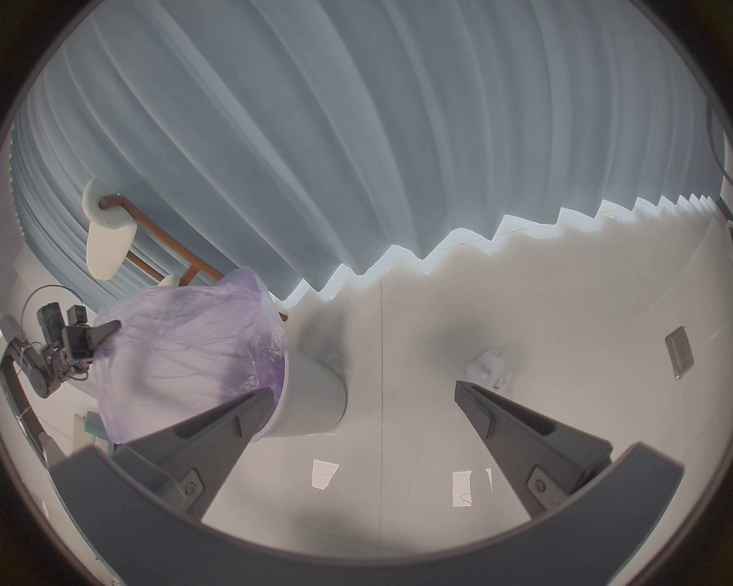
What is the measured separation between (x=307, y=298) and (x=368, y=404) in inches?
18.86

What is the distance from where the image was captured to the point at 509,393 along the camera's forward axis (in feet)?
1.071

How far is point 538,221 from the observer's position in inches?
17.90

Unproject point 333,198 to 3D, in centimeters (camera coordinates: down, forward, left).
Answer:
(-24.3, 47.0, 8.4)

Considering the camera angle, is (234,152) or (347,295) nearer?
(234,152)

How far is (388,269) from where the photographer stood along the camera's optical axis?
26.55 inches

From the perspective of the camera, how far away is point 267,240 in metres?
0.525

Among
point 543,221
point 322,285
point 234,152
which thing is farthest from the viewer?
point 322,285

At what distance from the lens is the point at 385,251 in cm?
66.8

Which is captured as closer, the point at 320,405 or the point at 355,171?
the point at 320,405

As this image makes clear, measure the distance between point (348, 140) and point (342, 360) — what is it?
57.1 cm

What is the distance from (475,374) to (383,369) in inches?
8.70

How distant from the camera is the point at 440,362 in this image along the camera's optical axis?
0.434 metres

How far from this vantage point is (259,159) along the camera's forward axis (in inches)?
16.41

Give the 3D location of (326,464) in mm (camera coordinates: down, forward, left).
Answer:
(427, 393, 99)

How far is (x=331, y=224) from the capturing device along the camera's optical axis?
1.638ft

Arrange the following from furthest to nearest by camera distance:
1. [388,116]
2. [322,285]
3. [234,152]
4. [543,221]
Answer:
1. [322,285]
2. [543,221]
3. [234,152]
4. [388,116]

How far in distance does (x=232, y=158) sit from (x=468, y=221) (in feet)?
2.193

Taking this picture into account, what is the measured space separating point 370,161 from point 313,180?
13.9 centimetres

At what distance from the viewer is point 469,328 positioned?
0.444 m

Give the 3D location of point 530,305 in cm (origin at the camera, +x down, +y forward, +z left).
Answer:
(2.7, 39.7, -40.1)

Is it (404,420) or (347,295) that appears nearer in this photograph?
(404,420)

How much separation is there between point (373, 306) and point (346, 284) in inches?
6.44
